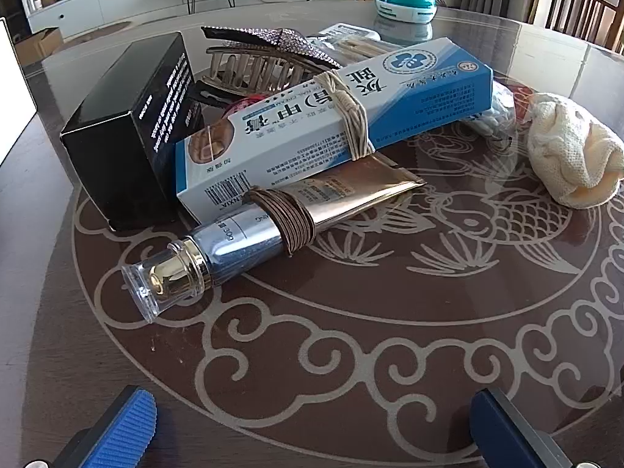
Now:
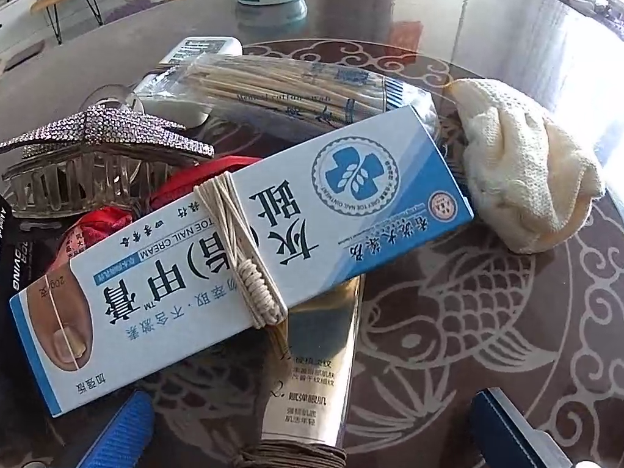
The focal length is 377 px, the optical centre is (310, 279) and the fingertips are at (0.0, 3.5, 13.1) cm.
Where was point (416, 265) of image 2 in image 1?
[482, 186]
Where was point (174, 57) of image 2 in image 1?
[329, 32]
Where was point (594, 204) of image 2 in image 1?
[623, 189]
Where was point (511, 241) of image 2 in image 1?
[553, 188]
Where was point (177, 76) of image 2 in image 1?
[332, 41]
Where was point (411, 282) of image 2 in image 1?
[477, 193]
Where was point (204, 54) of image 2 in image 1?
[353, 34]
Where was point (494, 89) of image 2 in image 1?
[559, 97]
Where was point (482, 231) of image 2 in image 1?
[534, 184]
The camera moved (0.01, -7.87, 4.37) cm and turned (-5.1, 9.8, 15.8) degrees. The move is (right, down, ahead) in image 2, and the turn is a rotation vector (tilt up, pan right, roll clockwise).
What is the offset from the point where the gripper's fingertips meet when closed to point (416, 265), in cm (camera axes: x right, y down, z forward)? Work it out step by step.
Same point in image 1: (482, 186)
Lens distortion: too large to triangulate
Estimated depth ≈ 14.2 cm
Right of the camera = (x - centre x) × depth / focal length = (416 - 310) × 14.2 / 377 = 4.0 cm
Down from the camera = (y - centre y) × depth / focal length = (265 - 279) × 14.2 / 377 = -0.5 cm
From the fingertips = (right, down, depth) - fingertips = (4.0, -0.5, 14.2) - (0.0, 3.5, 13.1) = (4.0, -4.0, 1.1) cm
Between the fingers? no
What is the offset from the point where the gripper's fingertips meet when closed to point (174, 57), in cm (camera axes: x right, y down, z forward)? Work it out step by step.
Same point in image 1: (329, 32)
Lens distortion: too large to triangulate
Estimated depth ≈ 19.2 cm
Right of the camera ≈ -8.4 cm
Down from the camera ≈ -13.7 cm
From the fingertips = (right, down, depth) - fingertips = (-8.4, -13.7, 19.2) - (0.0, 3.5, 13.1) = (-8.4, -17.2, 6.1) cm
Between the fingers? no
